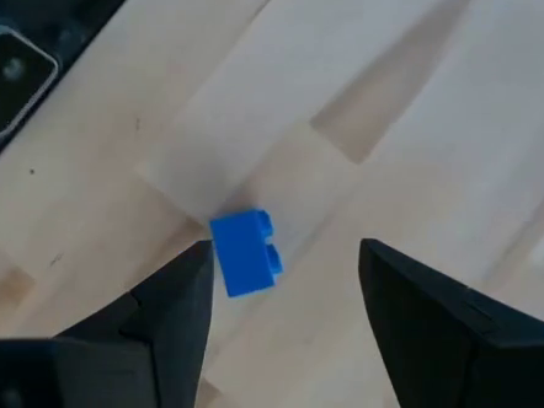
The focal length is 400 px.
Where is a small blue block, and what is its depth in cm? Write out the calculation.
Position in the image: (249, 258)
Edge pixels: (237, 213), (256, 290)
Span in pixels = sqrt((256 - 237)^2 + (290 - 213)^2) = 79 px
Real span ≈ 3.2 cm
Depth = focal length * real span / span in pixels = 400 * 3.2 / 79 = 16.2 cm
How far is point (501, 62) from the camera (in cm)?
19.5
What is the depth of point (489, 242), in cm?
19.8
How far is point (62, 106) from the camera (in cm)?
18.3
